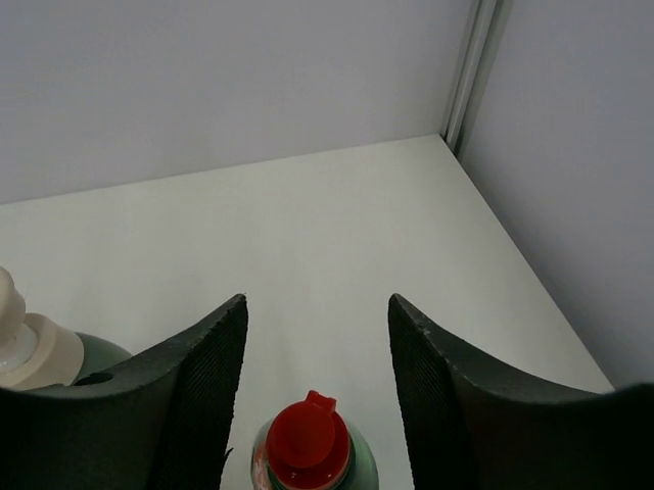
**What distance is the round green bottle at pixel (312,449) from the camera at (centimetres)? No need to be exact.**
13 cm.

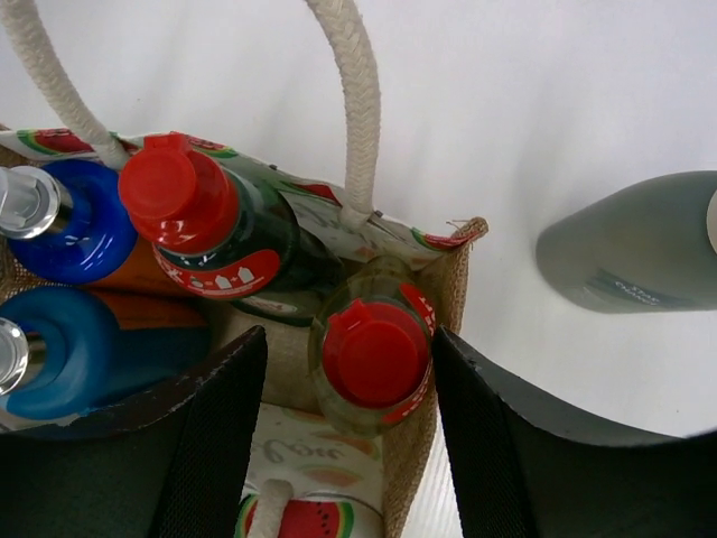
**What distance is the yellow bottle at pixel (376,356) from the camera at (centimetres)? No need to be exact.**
11 cm.

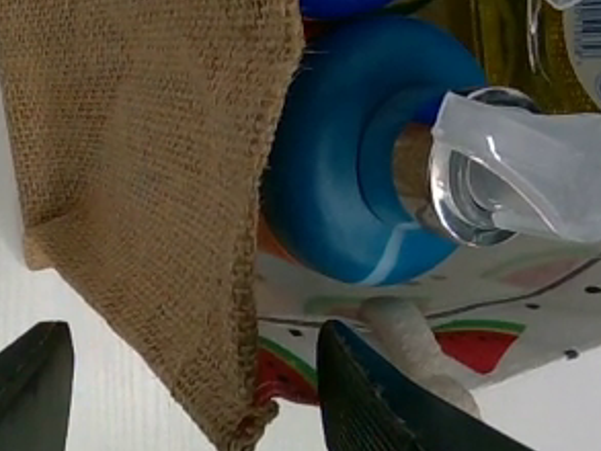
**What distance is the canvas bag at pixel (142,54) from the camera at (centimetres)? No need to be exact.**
19 cm.

